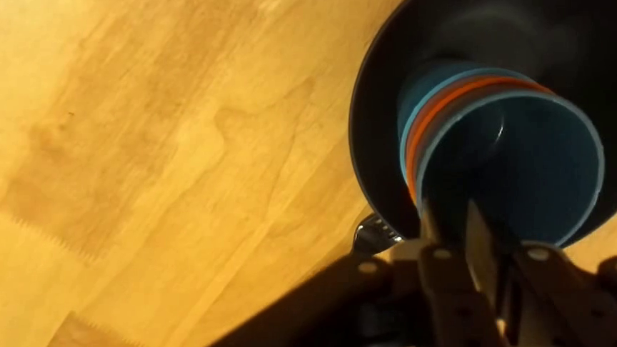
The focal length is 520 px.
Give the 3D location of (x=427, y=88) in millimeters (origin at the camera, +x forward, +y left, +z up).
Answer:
(250, -58, 41)

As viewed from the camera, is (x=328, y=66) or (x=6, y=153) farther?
(x=6, y=153)

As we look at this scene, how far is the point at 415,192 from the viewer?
0.718ft

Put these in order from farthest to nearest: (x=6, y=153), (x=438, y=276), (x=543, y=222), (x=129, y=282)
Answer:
(x=129, y=282), (x=6, y=153), (x=543, y=222), (x=438, y=276)

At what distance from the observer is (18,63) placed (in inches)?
12.30

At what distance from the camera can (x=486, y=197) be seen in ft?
0.88

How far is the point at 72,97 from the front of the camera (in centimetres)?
32.0

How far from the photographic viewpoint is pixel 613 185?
0.28 meters

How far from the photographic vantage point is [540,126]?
0.803 feet

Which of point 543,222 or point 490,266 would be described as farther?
point 543,222

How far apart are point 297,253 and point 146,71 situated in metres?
0.15

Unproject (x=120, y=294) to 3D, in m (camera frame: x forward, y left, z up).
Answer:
(0.376, 0.128, -0.083)

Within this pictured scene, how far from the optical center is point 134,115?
324 millimetres

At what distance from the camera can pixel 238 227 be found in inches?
13.97

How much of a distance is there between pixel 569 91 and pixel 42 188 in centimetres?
33.1

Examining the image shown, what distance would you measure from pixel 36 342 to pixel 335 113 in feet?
0.88

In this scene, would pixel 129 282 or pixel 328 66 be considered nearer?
pixel 328 66

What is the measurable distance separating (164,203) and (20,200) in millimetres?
87

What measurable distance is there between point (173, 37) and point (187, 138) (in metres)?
0.06

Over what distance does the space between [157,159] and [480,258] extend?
23.5cm

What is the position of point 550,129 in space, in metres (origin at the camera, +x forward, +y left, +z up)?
(0.236, -0.113, 0.021)

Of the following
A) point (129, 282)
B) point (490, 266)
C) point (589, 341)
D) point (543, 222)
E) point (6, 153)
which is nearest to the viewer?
point (589, 341)

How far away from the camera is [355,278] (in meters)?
0.12
